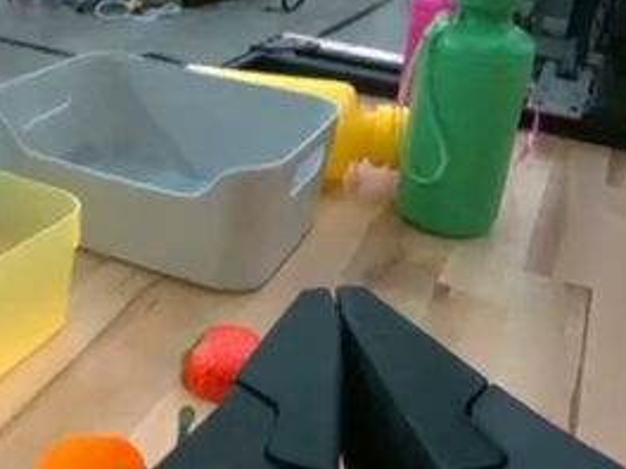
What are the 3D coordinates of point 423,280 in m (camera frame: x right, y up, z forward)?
(0.065, -0.027, 0.471)

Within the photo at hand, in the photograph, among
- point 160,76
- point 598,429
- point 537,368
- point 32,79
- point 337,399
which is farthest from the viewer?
point 160,76

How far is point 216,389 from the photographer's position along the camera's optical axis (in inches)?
13.93

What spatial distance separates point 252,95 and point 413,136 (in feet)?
0.36

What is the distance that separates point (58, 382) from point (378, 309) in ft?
0.95

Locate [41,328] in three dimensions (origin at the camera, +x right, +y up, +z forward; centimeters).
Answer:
(-13.1, -4.5, 36.6)

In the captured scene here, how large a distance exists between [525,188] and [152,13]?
423.5 centimetres

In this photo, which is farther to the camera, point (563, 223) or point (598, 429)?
point (563, 223)

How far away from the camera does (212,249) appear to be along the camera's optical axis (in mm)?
418

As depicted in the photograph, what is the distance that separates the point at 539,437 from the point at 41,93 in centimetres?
47.9

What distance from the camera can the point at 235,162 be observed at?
53.7 cm

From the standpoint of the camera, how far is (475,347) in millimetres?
418

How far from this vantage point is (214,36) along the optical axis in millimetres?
4220

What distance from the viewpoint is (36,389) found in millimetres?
347

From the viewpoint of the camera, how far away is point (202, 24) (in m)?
4.39

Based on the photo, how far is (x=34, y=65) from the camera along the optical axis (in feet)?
11.38

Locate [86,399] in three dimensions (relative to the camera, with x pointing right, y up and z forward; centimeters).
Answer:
(-10.3, -7.4, 34.6)

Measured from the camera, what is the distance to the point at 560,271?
499mm

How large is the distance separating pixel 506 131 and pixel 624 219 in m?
0.15

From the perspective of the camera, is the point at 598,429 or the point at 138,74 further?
the point at 138,74

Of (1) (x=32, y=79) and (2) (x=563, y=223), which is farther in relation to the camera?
(2) (x=563, y=223)

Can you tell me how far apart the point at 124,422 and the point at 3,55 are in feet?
11.99

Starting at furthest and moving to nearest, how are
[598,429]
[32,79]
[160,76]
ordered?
1. [160,76]
2. [32,79]
3. [598,429]
